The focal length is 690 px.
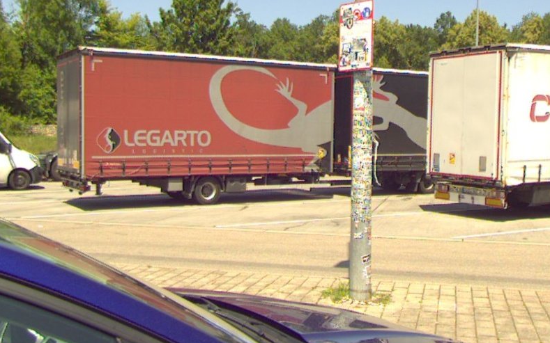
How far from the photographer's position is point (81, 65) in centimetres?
1717

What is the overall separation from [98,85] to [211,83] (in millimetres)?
3164

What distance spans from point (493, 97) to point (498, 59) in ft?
3.03

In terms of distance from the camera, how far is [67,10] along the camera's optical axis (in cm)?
4658

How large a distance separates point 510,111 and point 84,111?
1037 cm

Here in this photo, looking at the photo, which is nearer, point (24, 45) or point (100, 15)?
point (100, 15)

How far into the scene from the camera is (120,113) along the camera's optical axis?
17.7 metres

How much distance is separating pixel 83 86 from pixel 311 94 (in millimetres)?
6856

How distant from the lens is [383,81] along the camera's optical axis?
22.2m

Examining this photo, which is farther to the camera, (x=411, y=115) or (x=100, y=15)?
(x=100, y=15)

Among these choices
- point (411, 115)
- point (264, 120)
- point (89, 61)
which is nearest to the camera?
point (89, 61)

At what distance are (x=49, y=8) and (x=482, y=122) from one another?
1241 inches

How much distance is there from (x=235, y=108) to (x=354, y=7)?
43.3 feet

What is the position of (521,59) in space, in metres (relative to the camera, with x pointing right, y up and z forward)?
(5.76, 2.52, 16.03)

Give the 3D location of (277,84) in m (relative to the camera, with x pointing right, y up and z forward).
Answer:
(0.08, 2.46, 20.14)

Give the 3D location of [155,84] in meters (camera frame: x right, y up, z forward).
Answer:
(-3.19, 2.23, 18.21)

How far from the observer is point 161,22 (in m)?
46.9

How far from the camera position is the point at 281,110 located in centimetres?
2024

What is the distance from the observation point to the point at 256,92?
1970 cm

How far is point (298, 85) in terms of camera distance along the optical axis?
2054 cm

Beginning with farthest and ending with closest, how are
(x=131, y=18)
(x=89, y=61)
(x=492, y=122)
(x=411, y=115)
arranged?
(x=131, y=18) > (x=411, y=115) > (x=89, y=61) > (x=492, y=122)

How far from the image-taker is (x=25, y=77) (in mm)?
38127

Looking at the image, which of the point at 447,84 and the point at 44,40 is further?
the point at 44,40
